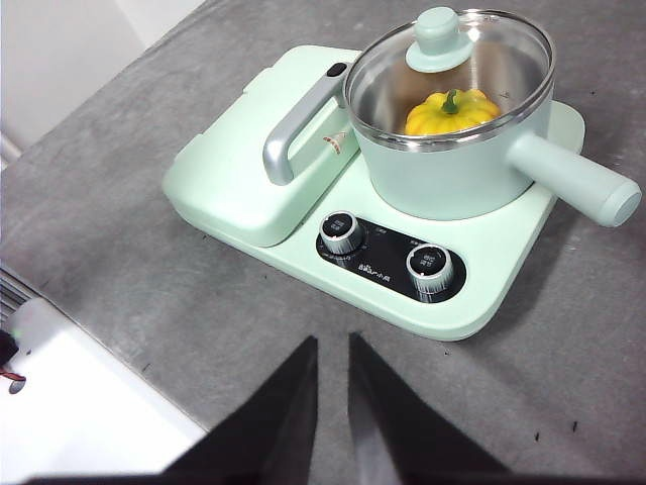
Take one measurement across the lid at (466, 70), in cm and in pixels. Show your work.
Physical size ≈ 15.3 cm
Edges: (348, 104), (553, 47)
Size in pixels = √((553 - 348)² + (104 - 47)²) = 213 px
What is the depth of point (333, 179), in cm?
43.8
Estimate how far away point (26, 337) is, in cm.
52.0
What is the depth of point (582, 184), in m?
0.285
